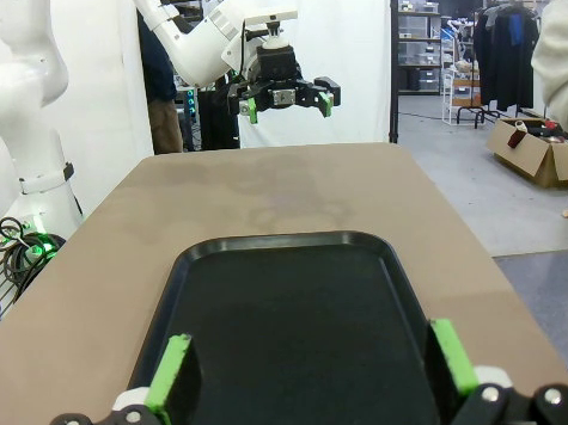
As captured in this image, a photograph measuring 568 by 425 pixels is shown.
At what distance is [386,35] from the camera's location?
2.137m

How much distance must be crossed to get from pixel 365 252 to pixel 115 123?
1.640 metres

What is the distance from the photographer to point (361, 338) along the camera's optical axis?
0.370 meters

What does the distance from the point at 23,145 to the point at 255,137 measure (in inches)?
81.47

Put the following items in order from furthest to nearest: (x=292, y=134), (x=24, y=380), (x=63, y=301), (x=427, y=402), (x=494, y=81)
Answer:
(x=494, y=81) → (x=292, y=134) → (x=63, y=301) → (x=24, y=380) → (x=427, y=402)

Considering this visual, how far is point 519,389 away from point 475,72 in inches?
190.79

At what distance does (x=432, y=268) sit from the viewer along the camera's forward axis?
0.458 metres

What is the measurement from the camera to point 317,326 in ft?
1.280

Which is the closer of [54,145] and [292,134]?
[54,145]

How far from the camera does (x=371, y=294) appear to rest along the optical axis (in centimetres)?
42.6

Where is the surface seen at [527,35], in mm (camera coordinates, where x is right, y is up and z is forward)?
(2293, 1634, 3399)

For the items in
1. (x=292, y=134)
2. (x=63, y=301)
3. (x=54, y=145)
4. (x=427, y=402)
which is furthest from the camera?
(x=292, y=134)

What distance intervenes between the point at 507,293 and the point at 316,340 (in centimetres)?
20.1

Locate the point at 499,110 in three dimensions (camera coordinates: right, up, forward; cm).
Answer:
(216.3, 100.8, 393.2)

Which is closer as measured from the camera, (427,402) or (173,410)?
(173,410)

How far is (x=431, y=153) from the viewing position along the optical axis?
361.7 cm

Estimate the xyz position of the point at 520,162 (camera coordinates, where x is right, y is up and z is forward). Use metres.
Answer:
(1.809, 0.367, 2.984)

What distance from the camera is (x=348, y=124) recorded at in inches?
97.10

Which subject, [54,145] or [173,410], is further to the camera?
[54,145]

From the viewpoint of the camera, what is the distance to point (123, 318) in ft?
1.377

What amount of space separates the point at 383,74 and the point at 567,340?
161.8 cm

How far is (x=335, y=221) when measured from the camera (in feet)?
1.931

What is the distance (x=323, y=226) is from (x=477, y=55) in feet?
13.682
